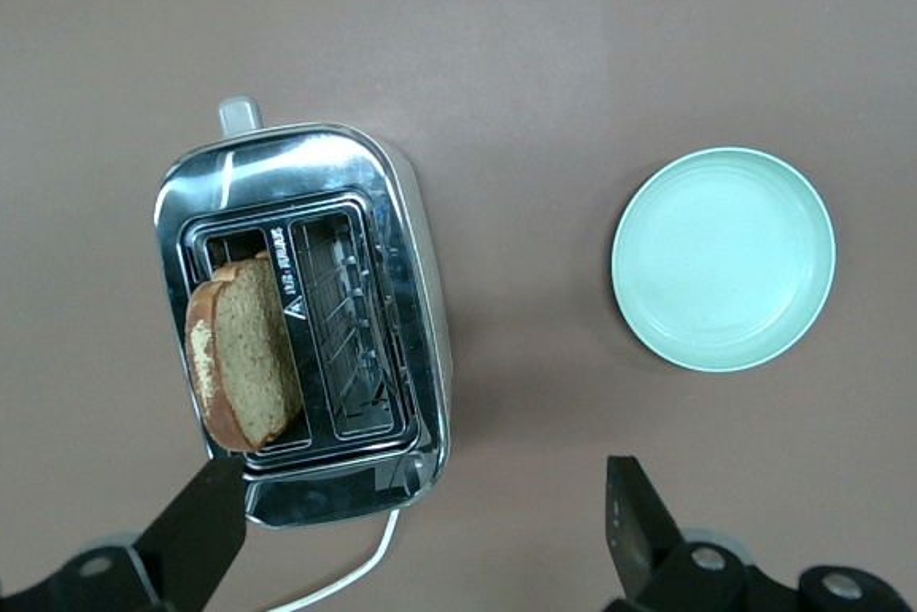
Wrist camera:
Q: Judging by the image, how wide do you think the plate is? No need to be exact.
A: 198 millimetres.
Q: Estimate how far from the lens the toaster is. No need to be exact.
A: 363 millimetres.
